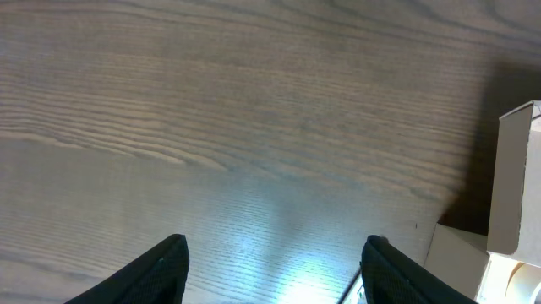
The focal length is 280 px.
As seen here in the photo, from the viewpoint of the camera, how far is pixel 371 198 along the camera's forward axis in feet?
1.17

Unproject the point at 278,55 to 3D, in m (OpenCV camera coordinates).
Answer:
(0.008, -0.128, 0.361)

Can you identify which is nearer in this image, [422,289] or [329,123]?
[422,289]

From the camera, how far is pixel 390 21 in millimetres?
342

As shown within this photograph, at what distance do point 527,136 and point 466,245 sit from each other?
0.402 ft

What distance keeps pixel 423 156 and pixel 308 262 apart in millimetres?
203

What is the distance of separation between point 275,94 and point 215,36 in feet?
0.37

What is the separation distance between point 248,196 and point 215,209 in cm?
5.1

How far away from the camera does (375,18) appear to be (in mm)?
344

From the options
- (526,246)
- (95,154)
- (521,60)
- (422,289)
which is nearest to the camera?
(422,289)

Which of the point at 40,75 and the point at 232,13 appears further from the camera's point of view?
the point at 40,75

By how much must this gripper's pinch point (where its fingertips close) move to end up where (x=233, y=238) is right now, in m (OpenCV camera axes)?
(-0.053, 0.086, 0.286)

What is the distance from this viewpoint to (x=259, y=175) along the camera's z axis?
1.221 ft

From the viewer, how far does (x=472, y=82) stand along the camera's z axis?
1.098ft

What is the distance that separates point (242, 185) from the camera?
1.233 ft

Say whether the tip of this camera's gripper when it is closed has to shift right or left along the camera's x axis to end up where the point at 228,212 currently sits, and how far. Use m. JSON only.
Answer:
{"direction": "left", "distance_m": 0.060}

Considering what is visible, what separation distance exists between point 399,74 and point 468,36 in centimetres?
9.2

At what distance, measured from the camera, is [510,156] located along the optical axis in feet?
0.84

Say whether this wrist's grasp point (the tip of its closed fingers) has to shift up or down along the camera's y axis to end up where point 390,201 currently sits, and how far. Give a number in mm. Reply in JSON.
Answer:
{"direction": "down", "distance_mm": 29}

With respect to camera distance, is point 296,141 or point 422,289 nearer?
point 422,289

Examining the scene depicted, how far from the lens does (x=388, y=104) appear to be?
34.8 centimetres

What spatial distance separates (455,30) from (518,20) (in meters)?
0.07

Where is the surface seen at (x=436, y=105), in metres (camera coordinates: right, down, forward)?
(0.205, -0.059, 0.341)

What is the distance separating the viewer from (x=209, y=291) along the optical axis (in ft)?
1.28

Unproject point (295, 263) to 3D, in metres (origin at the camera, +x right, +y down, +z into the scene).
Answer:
(0.031, 0.152, 0.373)

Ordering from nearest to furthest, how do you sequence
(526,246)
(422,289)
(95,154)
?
1. (422,289)
2. (526,246)
3. (95,154)

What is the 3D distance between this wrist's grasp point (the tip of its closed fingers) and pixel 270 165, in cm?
27.5
